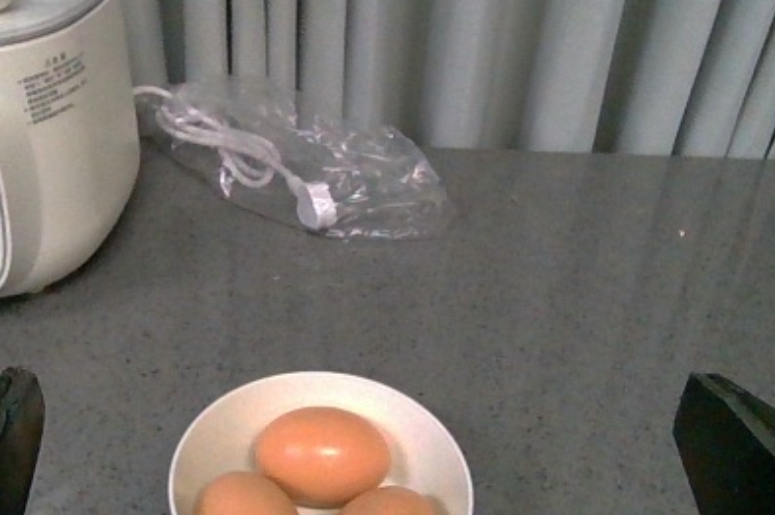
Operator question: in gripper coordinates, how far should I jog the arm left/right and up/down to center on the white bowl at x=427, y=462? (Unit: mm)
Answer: 53 right and 184 down
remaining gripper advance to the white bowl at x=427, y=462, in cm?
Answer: 15.8
